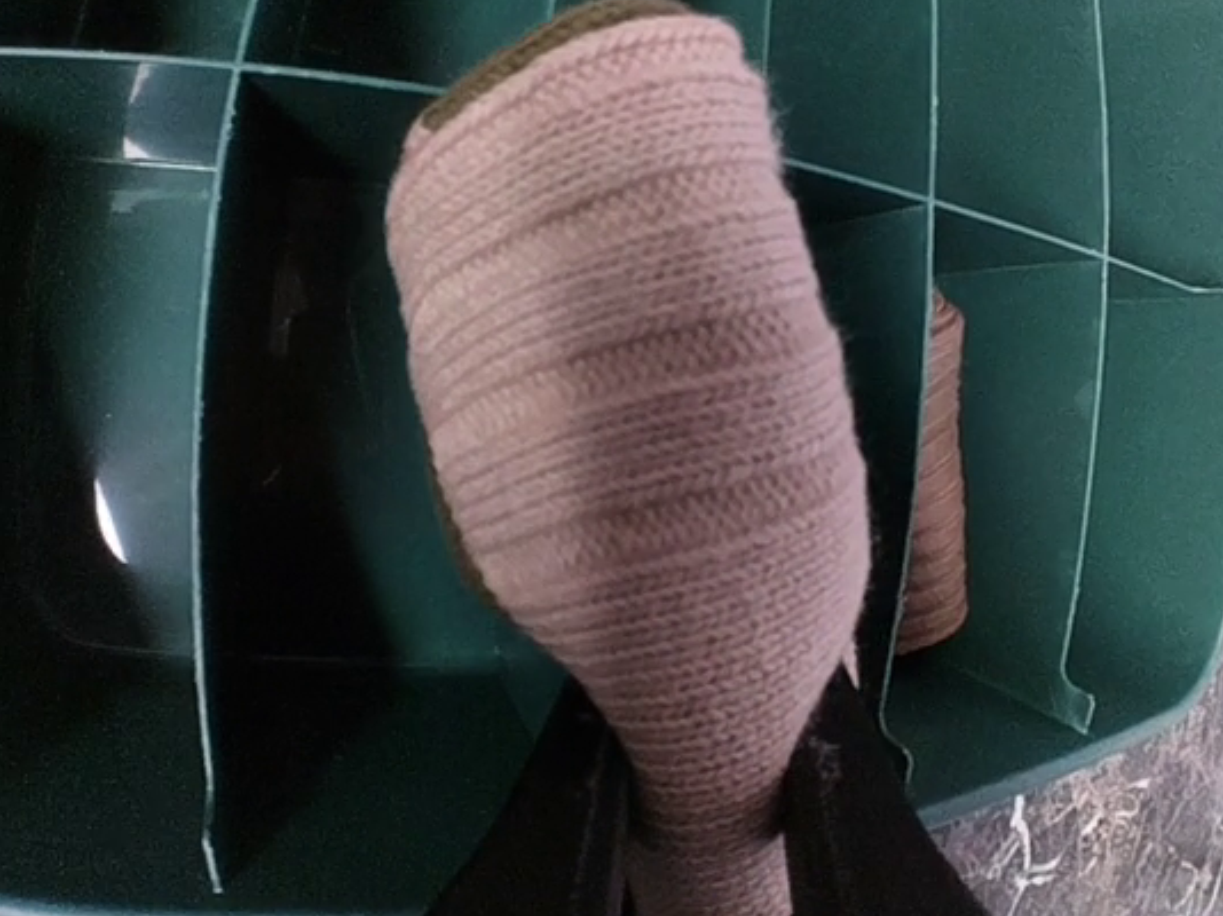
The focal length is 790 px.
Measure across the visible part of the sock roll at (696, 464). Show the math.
Physical size ≈ 3.6 cm
Opposite edges: (460, 533), (854, 419)
Size in pixels = √((854 − 460)² + (533 − 419)²) = 410 px
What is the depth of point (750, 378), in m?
0.063
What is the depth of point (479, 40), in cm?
16.5
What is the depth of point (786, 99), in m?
0.187
